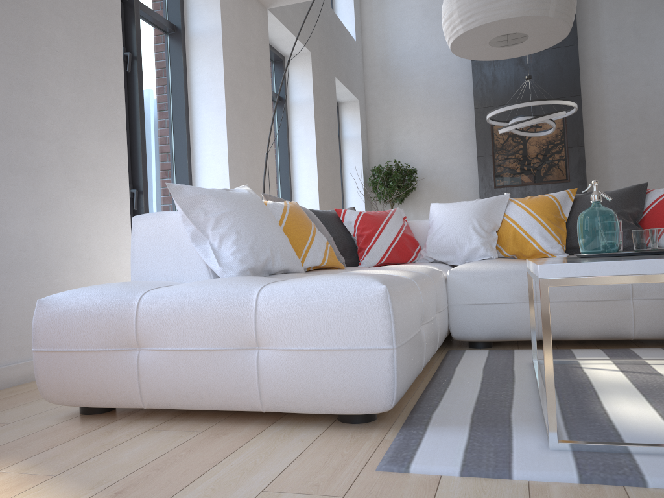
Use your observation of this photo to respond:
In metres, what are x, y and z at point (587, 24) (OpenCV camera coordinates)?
(3.80, -3.33, 8.54)

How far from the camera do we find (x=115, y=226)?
3294mm

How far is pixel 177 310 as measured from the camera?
1.77m

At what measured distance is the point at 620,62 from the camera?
27.6ft

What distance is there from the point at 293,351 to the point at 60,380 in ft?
2.73

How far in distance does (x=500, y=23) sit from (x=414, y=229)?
1604 millimetres

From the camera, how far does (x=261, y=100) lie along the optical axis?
5.41 m

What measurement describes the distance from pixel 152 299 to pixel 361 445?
804mm

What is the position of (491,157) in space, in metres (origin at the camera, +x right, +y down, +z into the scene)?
(2.39, -1.37, 8.63)

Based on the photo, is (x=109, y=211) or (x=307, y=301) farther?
(x=109, y=211)

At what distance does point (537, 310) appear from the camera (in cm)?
272

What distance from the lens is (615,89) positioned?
8.43 m

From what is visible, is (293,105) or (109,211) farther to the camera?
(293,105)

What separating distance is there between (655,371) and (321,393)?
1.30m

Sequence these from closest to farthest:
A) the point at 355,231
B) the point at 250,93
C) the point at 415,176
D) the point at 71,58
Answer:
the point at 71,58 < the point at 355,231 < the point at 250,93 < the point at 415,176

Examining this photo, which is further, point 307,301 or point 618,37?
point 618,37

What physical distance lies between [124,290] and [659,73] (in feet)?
28.7

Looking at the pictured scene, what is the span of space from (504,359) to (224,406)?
1.31 metres

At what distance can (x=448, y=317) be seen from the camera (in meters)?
2.86

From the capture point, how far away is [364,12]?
31.4ft

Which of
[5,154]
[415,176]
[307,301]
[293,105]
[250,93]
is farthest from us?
[415,176]

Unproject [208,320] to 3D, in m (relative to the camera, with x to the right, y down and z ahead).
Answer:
(-0.37, 0.21, 1.73)

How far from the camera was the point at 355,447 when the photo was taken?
1.47 metres
